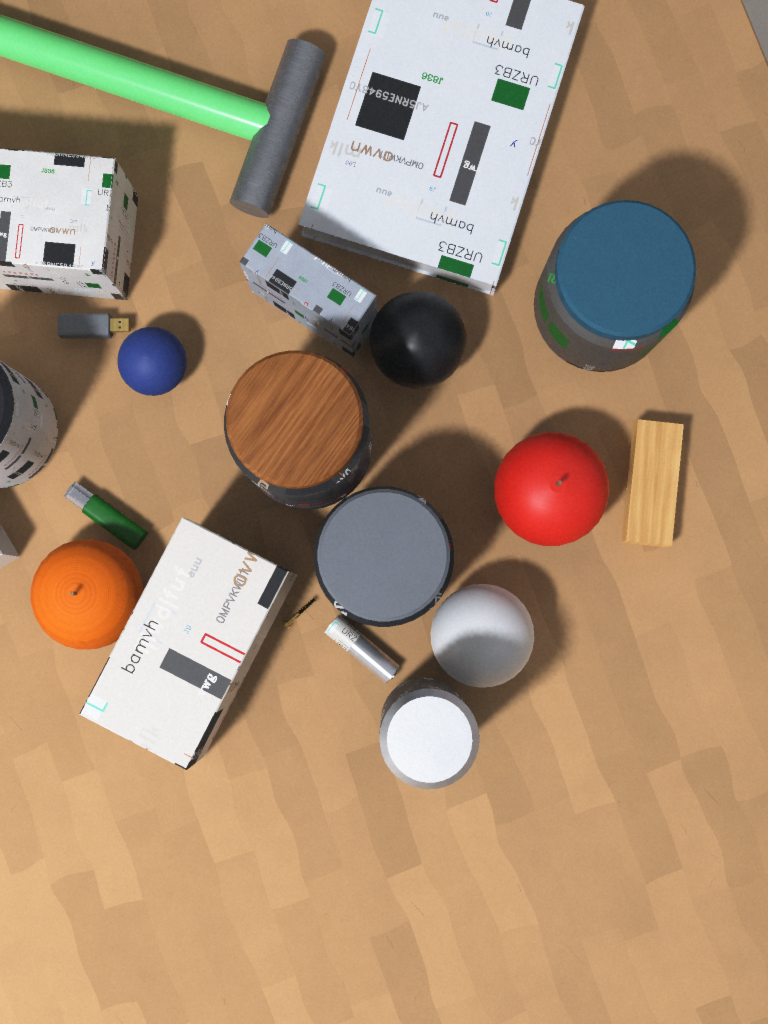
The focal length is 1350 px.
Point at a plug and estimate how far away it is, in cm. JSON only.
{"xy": [90, 325], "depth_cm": 85.0}
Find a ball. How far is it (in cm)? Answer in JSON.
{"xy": [417, 340], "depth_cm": 80.2}
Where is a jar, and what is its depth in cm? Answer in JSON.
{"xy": [299, 429], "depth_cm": 72.9}
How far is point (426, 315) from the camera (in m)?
0.804
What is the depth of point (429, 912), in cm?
83.5
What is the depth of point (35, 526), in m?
0.854
